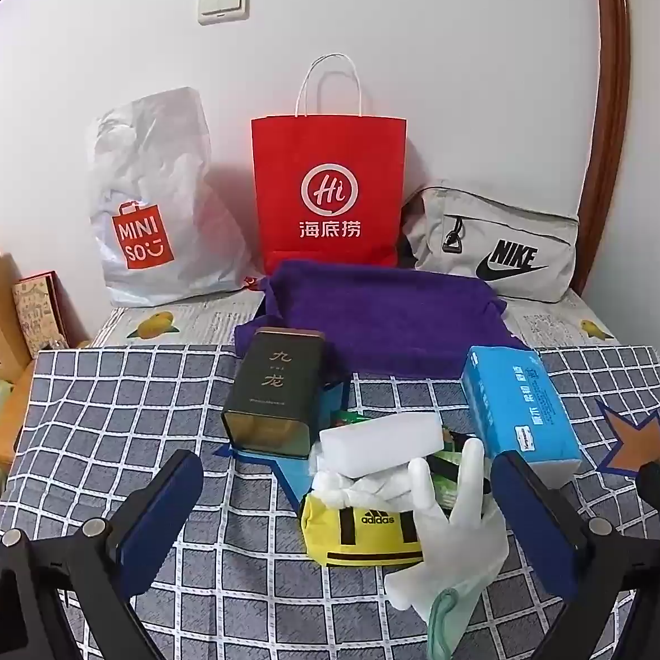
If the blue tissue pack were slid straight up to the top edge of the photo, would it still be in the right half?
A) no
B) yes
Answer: B
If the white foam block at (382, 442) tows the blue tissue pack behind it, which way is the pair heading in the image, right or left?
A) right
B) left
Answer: B
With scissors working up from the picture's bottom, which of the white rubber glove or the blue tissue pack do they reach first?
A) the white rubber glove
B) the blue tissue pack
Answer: A
